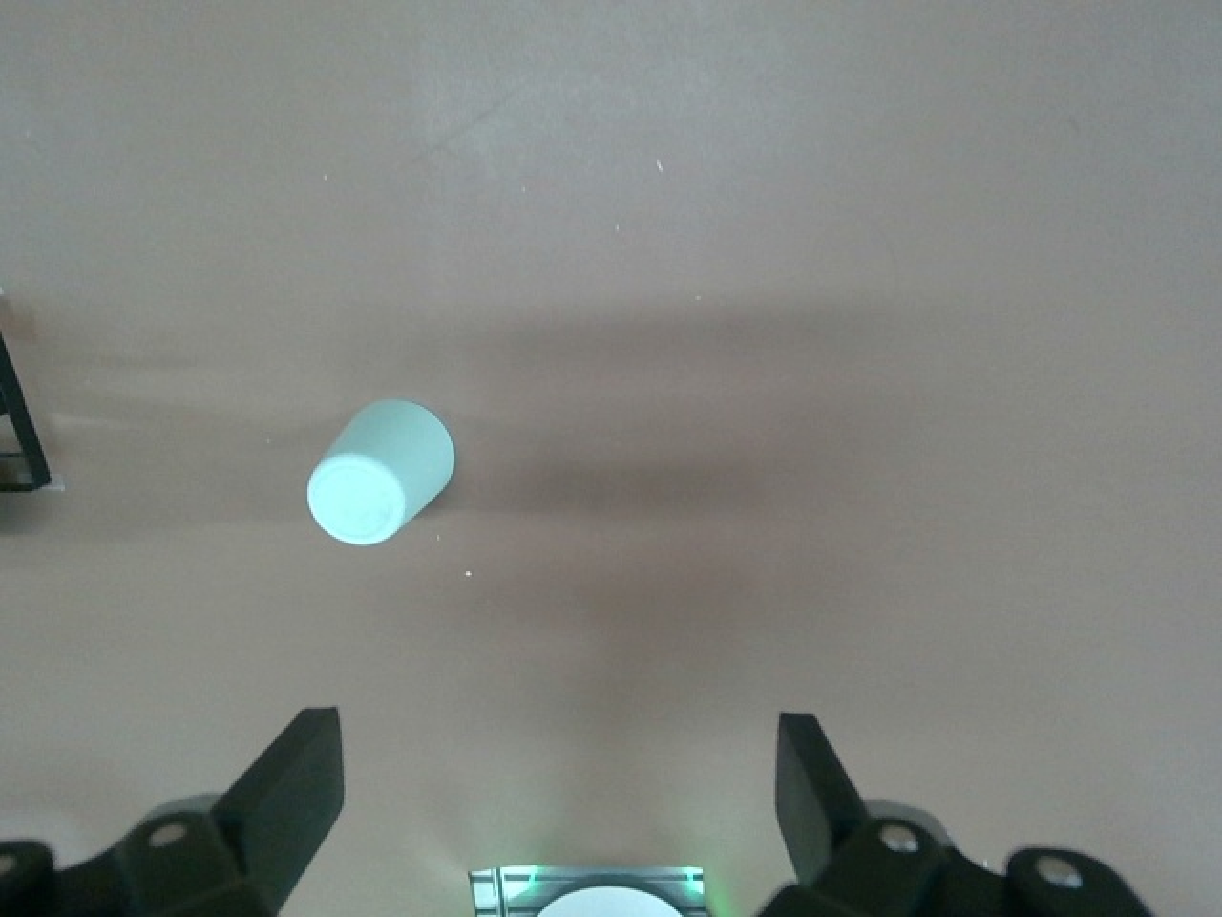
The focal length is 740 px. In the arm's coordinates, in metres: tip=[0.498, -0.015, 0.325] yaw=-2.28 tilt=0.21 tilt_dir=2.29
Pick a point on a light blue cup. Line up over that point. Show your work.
Light blue cup: at (388, 463)
Spot straight below the gripper: (607, 392)
Gap right in the picture ~ -0.121 m
Gap up in the picture ~ -0.021 m
Picture right, in the arm's axes = (cos(yaw), sin(yaw)) = (cos(-2.28), sin(-2.28)) = (-0.651, -0.759)
Picture up, in the arm's axes = (-sin(yaw), cos(yaw)) = (0.759, -0.651)
Move = gap right * picture right + gap up * picture up = -0.121 * (-0.651, -0.759) + (-0.021) * (0.759, -0.651) = (0.063, 0.106) m
New position = tip + move = (0.498, -0.015) + (0.063, 0.106) = (0.561, 0.091) m
Length of the move = sqrt(0.063**2 + 0.106**2) = 0.123 m
Already lined up (within 0.02 m)? 0.123 >= 0.02, so no
